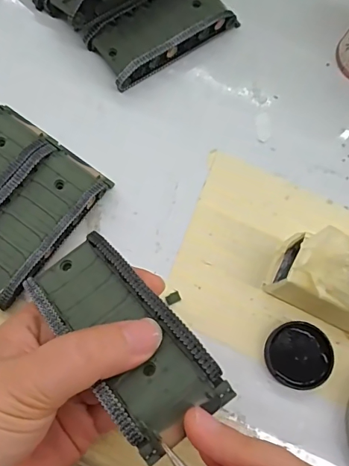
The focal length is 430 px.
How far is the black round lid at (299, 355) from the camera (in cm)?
23.9
